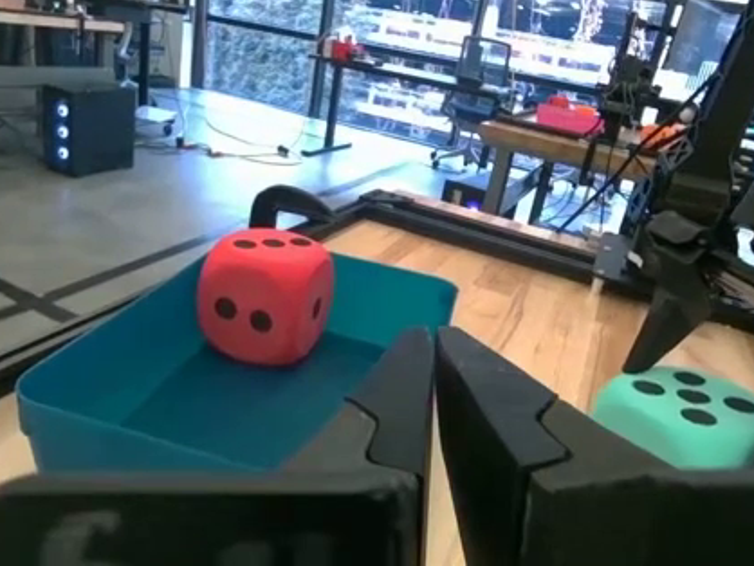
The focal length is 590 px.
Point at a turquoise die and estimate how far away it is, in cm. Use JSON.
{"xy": [675, 410], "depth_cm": 30.7}
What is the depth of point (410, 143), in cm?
457.7
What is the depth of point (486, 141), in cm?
194.4
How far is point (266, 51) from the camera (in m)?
4.770
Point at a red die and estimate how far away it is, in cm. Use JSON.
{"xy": [266, 274], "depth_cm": 39.6}
